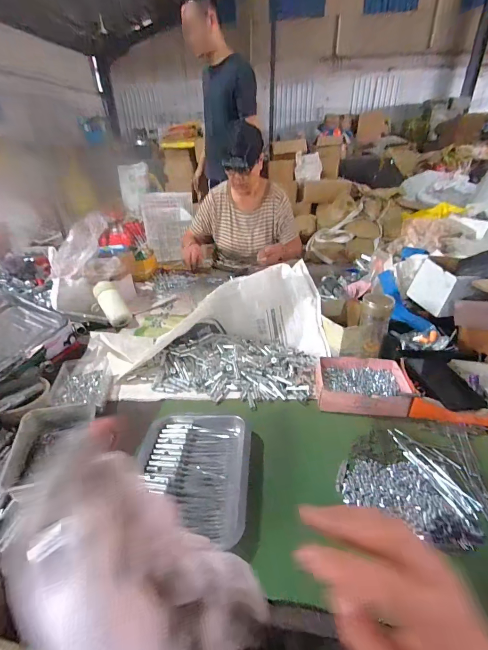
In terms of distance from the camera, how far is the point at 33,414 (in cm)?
58.5

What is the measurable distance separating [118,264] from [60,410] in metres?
0.582

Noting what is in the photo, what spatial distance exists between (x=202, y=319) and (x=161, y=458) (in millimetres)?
374

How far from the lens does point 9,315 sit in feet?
2.679

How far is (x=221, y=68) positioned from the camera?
6.275 ft

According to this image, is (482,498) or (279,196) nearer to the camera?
(482,498)

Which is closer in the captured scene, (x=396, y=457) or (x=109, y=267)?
(x=396, y=457)

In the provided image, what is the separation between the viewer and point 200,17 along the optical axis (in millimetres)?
1884

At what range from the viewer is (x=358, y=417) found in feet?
2.092

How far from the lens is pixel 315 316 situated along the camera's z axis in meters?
0.849

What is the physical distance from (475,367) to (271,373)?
0.455m

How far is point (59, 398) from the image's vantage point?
0.686 metres

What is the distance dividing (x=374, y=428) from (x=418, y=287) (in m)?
0.405

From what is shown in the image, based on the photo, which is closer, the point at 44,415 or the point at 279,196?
the point at 44,415

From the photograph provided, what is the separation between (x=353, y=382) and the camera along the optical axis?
718 millimetres

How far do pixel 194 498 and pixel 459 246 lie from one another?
3.330 ft

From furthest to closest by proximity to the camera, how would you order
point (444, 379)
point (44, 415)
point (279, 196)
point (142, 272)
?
point (279, 196) → point (142, 272) → point (444, 379) → point (44, 415)

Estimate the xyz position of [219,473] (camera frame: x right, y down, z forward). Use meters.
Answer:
(-0.041, 0.251, 0.530)

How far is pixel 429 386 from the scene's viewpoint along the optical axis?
0.688 meters

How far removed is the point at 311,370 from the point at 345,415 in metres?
0.154

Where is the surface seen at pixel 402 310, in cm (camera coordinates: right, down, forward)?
(40.0, -3.3, 83.4)

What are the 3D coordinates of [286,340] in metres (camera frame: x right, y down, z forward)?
(0.116, 0.045, 0.892)

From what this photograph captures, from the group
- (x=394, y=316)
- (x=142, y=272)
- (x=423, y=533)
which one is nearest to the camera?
(x=423, y=533)
